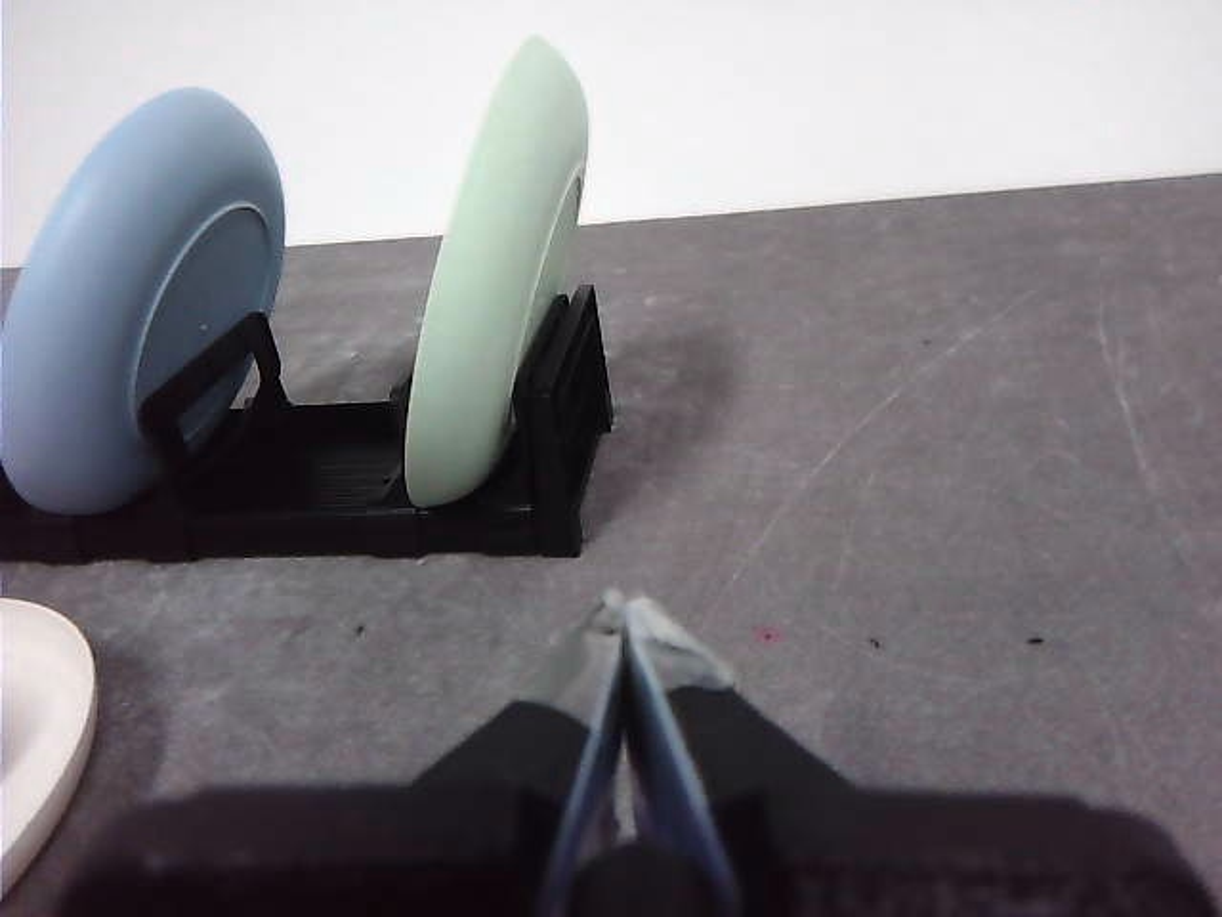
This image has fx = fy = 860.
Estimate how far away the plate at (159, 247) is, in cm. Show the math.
Physical span ≈ 17.6 cm
Edges: (10, 478), (251, 125)
Apparent span = √((251 - 10)² + (478 - 125)²) = 427 px
Distance = focal length × physical span / apparent span = 860 × 17.6 / 427 = 35.4 cm
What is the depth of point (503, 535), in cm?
36.8
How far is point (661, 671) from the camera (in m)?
0.104
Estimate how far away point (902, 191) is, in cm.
72.1
